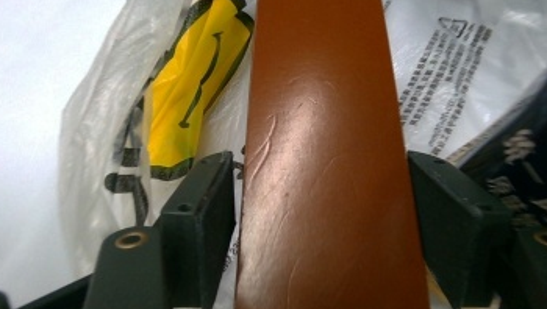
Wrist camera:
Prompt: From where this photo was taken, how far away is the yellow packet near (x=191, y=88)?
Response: Roughly 15.7 centimeters from the viewpoint.

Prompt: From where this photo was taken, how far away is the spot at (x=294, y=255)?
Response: Roughly 7.5 centimeters from the viewpoint.

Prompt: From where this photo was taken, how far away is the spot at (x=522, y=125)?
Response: Roughly 6.6 centimeters from the viewpoint.

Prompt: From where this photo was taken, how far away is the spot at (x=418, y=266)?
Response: Roughly 7.4 centimeters from the viewpoint.

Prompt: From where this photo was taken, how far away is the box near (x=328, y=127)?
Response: Roughly 9.0 centimeters from the viewpoint.

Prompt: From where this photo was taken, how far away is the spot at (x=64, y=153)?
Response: Roughly 16.7 centimeters from the viewpoint.

